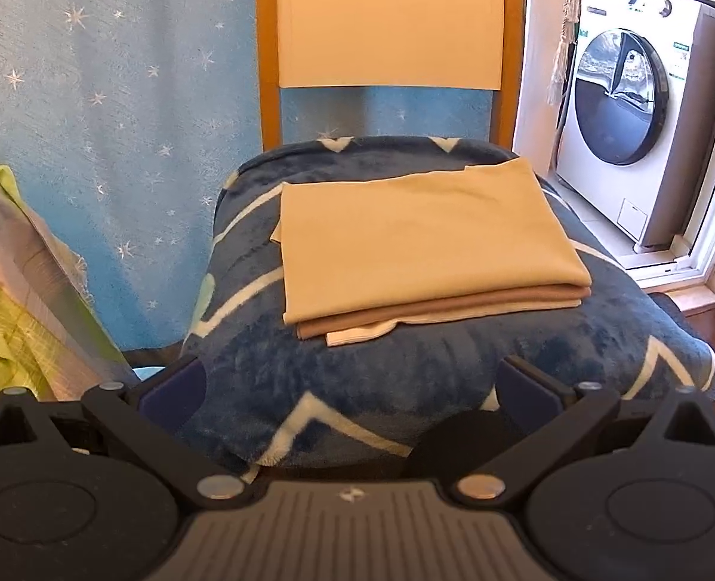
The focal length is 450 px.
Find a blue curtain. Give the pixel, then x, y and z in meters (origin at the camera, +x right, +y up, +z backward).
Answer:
(62, 50), at (-0.421, 0.330, -0.460)

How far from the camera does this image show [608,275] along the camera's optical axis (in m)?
0.430

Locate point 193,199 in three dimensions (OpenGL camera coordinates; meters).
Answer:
(-0.274, 0.149, -0.696)

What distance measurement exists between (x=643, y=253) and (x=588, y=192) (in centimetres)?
36.0

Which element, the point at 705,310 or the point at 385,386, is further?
the point at 705,310

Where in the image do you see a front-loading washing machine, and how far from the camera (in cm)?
[629,98], 119.9 cm

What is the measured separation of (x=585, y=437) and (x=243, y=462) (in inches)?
11.68

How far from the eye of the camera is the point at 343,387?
1.079ft

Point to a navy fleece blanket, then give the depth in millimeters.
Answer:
[360, 396], 328 millimeters

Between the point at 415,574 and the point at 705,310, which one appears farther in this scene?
the point at 705,310

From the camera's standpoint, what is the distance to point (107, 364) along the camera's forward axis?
0.620 m

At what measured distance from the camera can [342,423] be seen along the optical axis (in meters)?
0.326

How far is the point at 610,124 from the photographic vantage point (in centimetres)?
132.6

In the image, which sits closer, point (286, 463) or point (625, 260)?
point (286, 463)

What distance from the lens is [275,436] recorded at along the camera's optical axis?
1.052ft

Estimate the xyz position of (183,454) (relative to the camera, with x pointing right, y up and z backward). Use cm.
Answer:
(-3.0, -2.9, -6.9)

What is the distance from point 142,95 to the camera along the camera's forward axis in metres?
0.562

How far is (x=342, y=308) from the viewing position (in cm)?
35.1

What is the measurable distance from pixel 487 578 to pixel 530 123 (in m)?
0.831

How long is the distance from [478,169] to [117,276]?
61.2cm
